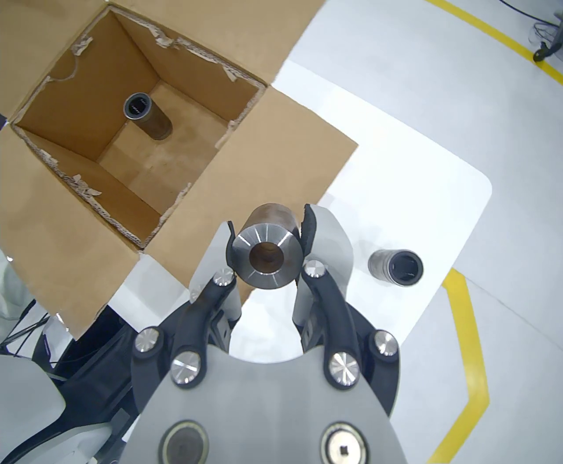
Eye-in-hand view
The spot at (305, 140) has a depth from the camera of 8.6 inches.
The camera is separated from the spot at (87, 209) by 9.0 inches.
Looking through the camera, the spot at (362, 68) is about 42.5 inches away.
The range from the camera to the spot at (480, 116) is 38.8 inches.
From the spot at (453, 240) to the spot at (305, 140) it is 12.8 inches.
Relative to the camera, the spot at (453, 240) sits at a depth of 13.5 inches.
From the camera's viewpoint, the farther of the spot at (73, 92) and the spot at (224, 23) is the spot at (73, 92).
